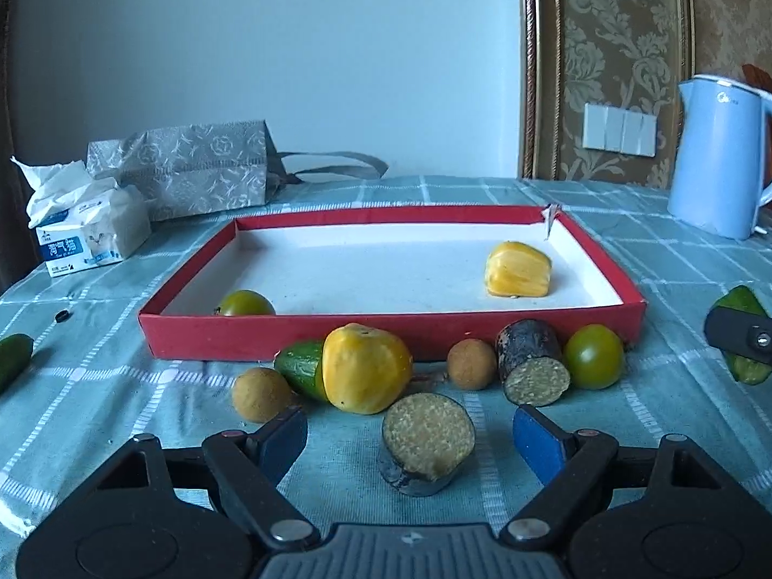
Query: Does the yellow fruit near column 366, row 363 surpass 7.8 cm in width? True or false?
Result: false
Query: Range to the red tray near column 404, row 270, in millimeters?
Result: ~322 mm
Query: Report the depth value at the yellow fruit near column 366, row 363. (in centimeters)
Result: ~17.6 cm
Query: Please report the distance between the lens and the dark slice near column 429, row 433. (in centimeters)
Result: ~14.5 cm
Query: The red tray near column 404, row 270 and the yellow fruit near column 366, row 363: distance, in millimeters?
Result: ~158 mm
